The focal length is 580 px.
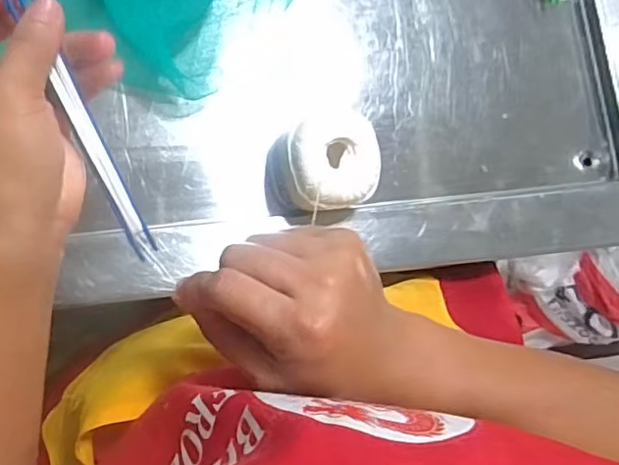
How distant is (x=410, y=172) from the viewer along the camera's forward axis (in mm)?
507

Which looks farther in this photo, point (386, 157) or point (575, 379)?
point (386, 157)

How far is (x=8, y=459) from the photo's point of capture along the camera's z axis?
0.880 ft

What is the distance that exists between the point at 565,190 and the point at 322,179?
0.22 metres

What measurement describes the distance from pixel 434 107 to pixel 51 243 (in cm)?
36.3

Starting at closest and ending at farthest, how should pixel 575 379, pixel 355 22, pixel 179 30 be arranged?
pixel 575 379
pixel 179 30
pixel 355 22

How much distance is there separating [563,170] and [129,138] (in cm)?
36.7

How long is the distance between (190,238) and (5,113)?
228mm

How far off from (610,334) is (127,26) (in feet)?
3.60

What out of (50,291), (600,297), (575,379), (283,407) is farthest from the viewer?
(600,297)

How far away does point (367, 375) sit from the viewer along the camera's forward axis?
0.29 m

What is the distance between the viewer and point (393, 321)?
29.6 cm

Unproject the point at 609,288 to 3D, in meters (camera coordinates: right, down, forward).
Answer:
(0.524, 0.099, 1.199)

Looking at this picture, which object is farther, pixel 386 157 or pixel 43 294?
pixel 386 157

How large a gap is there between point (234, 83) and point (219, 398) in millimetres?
285

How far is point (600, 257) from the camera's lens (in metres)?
1.22

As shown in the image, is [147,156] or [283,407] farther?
[147,156]

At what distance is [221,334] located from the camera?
276 millimetres

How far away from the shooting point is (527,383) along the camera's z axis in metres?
0.33

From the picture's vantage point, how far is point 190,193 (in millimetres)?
452

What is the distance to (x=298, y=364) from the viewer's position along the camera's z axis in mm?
259

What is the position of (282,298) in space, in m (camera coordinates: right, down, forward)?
(-0.014, 0.028, 0.253)

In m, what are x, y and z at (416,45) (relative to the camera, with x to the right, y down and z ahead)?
(0.085, -0.160, 0.518)
